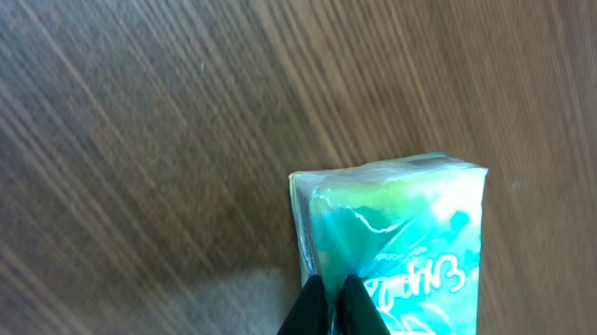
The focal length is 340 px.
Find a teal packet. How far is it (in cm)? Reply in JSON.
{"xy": [387, 213], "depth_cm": 9.7}
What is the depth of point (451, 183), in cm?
10.4
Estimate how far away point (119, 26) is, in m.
0.080
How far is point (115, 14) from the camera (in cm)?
8.0
